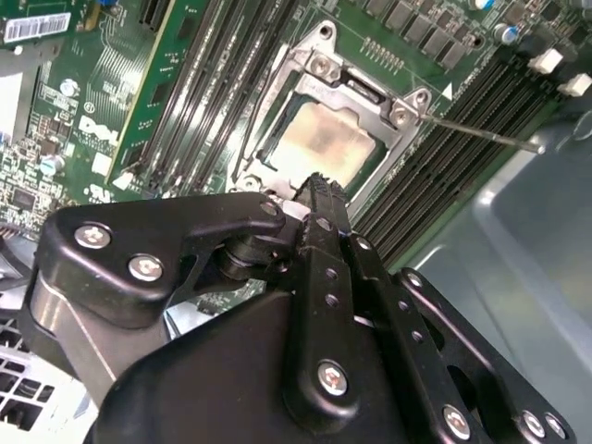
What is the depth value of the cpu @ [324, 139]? about 18.2 cm
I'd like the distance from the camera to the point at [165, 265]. about 7.2 cm
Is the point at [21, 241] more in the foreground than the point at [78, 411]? no
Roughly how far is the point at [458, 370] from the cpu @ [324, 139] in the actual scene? about 12.0 cm
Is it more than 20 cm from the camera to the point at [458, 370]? no
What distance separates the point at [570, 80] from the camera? about 15.9 cm
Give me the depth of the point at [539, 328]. about 14.6 cm
